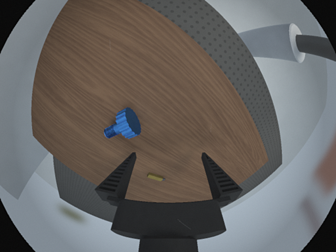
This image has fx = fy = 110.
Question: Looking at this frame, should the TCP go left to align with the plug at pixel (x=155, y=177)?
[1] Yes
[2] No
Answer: [1]

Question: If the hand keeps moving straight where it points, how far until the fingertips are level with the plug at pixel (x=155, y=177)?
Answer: 1.7 cm

